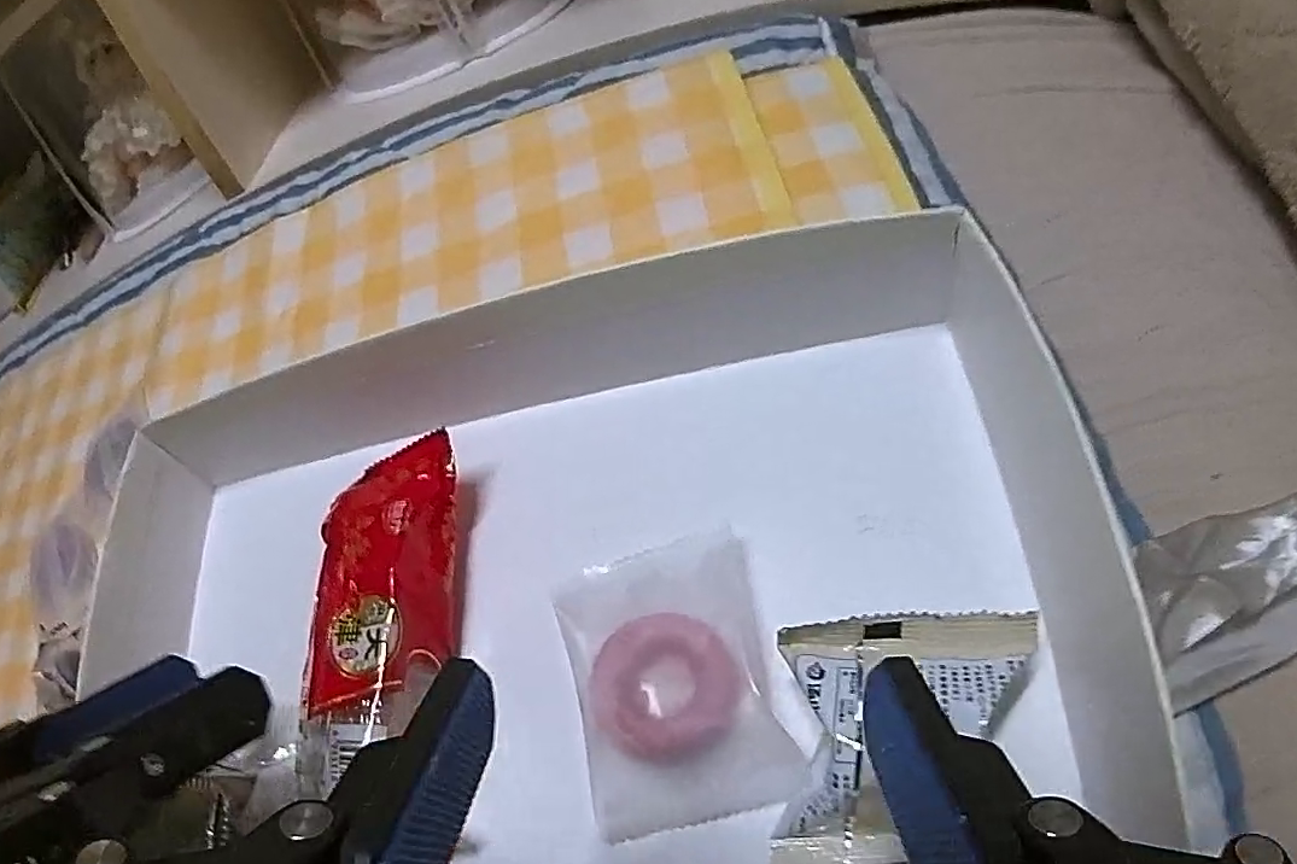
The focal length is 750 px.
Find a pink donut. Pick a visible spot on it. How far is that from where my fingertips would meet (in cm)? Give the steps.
Where the fingertips would meet: at (679, 685), depth ~ 12.9 cm
Pink donut: at (659, 637), depth ~ 19.5 cm
Ahead = object depth - fingertip depth = 19.5 - 12.9 = 6.6 cm
Right of the fingertips ~ -0.5 cm
Down from the fingertips ~ 0.5 cm
Straight-line distance = sqrt(ahead**2 + right**2 + down**2) = sqrt(6.6**2 + (-0.5)**2 + 0.5**2) = 6.6 cm
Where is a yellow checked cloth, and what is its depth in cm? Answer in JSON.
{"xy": [691, 152], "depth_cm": 27.5}
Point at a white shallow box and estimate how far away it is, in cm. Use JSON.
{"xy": [853, 392], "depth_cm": 21.9}
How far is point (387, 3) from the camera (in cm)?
35.5
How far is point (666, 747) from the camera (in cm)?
18.0
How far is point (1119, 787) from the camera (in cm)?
13.4
